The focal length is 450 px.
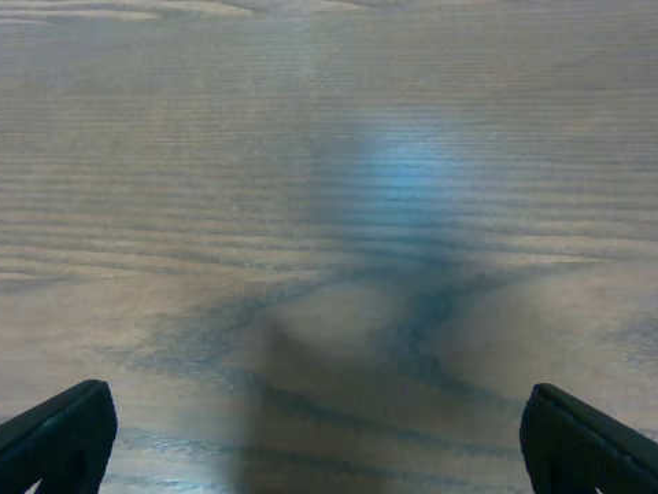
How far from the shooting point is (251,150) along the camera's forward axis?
0.24 m

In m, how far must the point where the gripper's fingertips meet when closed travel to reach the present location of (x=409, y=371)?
0.11

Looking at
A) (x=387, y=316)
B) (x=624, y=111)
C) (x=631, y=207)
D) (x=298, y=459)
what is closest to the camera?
(x=298, y=459)

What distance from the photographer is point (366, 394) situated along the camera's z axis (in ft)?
0.62

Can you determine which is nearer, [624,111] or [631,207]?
[631,207]

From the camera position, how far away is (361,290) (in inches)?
8.14

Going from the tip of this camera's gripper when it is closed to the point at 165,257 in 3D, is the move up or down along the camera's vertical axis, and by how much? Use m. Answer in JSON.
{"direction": "up", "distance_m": 0.029}

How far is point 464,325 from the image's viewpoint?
199 mm

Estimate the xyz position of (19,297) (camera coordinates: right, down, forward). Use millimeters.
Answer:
(-149, 24, 207)

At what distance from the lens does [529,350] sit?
19.5 centimetres

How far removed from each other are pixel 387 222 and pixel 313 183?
0.04m

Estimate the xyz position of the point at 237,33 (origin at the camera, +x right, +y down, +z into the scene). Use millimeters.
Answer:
(-57, -134, 277)

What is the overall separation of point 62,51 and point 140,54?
0.171 feet

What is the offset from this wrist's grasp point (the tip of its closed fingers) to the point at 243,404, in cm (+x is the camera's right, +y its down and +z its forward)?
(-3.2, 3.3, 9.2)

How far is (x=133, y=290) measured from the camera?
20.8cm

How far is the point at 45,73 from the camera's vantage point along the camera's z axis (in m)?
0.27

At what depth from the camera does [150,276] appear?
0.693ft

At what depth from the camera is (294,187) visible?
230 mm

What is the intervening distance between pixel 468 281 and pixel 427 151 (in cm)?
7.4

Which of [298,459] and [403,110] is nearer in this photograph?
[298,459]

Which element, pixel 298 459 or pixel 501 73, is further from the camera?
pixel 501 73

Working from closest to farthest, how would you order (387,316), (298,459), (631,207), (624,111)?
1. (298,459)
2. (387,316)
3. (631,207)
4. (624,111)

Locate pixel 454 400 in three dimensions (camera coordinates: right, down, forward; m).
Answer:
(0.052, 0.064, 0.187)

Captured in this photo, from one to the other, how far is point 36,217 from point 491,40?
277 mm

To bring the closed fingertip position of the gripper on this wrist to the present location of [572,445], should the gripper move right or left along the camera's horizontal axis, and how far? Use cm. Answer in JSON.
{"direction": "right", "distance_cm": 4.7}

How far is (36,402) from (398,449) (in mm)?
156

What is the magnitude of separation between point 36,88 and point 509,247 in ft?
0.93
